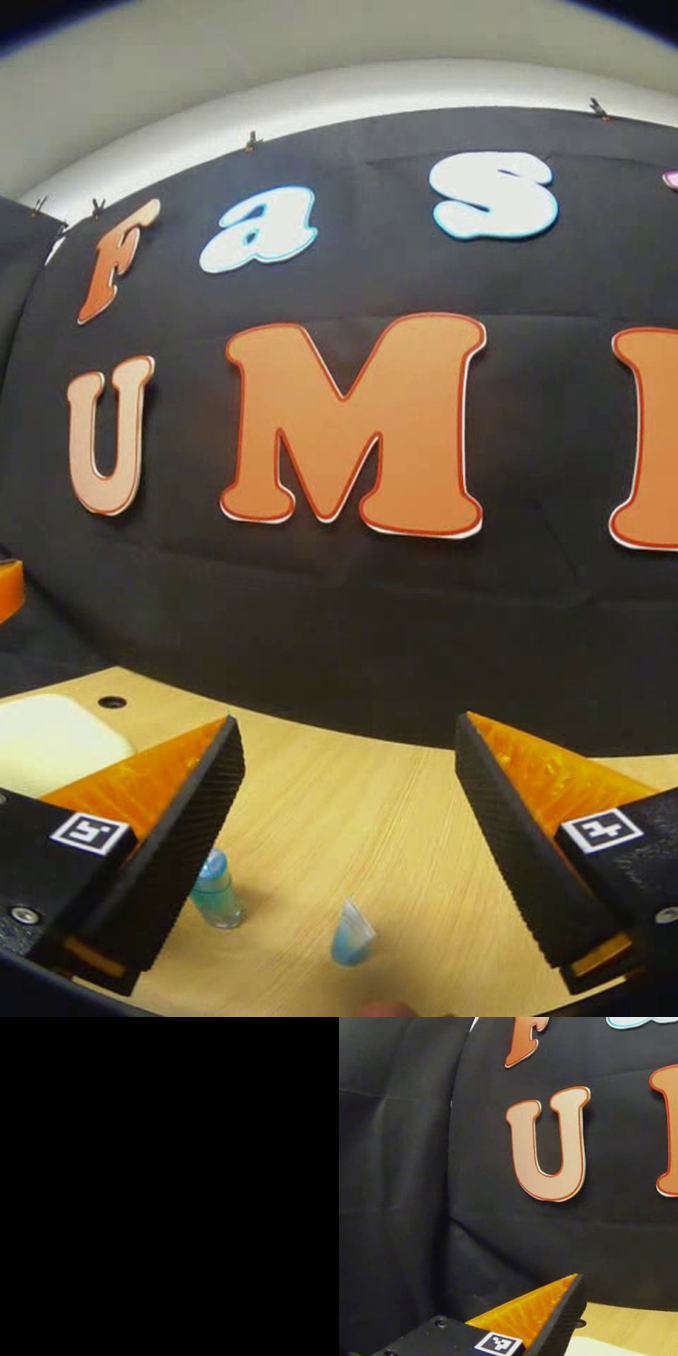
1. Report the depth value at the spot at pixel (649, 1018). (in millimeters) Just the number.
466
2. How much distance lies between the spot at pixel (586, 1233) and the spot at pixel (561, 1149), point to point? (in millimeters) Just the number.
253
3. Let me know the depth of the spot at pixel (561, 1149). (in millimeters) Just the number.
667
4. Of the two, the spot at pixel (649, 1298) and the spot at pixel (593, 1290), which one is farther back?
spot at pixel (593, 1290)
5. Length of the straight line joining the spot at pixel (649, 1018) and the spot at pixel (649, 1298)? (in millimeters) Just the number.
828
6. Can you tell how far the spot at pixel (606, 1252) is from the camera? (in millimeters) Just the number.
622
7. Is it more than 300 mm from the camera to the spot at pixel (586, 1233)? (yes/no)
Yes
